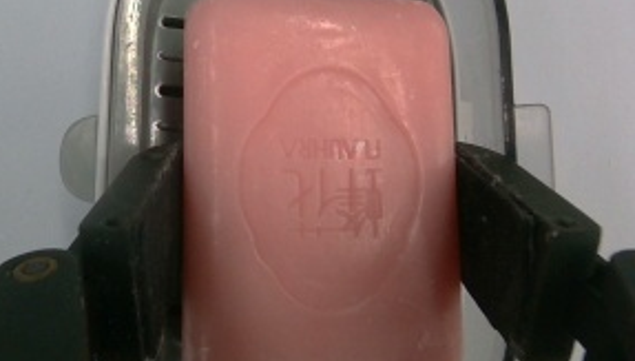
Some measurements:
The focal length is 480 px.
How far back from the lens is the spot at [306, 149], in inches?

3.1 in

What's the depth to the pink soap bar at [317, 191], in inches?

3.1 in

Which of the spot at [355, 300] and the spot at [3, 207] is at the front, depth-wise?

The spot at [355, 300]

